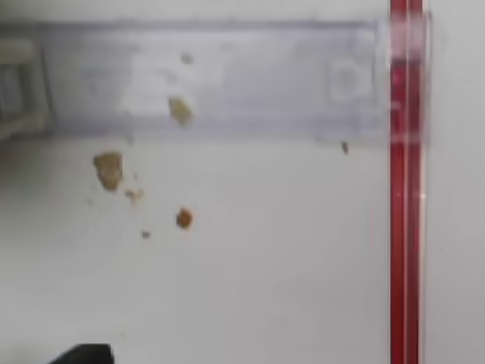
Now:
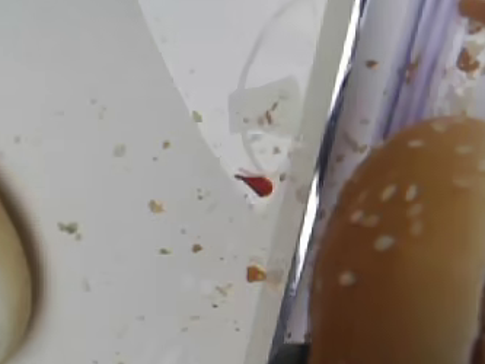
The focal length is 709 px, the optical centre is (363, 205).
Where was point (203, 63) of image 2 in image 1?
out of view
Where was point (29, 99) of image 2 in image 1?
out of view
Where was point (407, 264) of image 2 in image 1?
out of view
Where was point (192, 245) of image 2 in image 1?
out of view
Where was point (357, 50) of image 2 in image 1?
out of view
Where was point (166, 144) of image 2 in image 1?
out of view
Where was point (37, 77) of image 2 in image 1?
out of view
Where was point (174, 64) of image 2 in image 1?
out of view
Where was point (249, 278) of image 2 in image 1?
out of view
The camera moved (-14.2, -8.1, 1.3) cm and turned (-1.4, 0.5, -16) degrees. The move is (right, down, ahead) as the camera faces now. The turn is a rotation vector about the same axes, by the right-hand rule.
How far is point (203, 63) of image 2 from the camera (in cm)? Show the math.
Match in image 1: out of view, so can't triangulate
Depth ≈ 19.1 cm
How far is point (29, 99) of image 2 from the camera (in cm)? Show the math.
Match in image 1: out of view, so can't triangulate
Depth ≈ 19.6 cm
